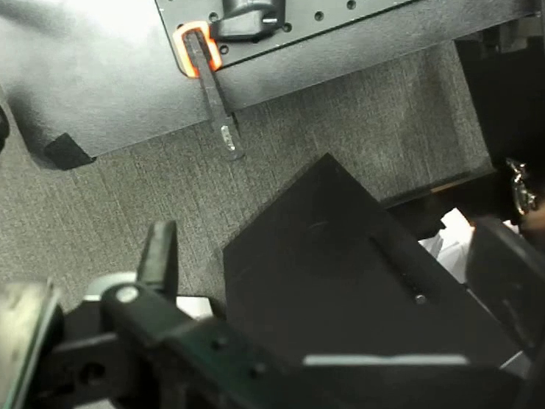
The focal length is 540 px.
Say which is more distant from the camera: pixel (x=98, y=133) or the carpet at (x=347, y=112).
The carpet at (x=347, y=112)

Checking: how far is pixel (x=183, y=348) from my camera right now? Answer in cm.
9 cm

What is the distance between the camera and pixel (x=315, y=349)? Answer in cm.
68 cm

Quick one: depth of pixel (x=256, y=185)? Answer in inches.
50 in

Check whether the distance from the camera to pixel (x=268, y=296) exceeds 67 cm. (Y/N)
Y

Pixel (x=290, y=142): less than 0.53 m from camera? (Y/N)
N

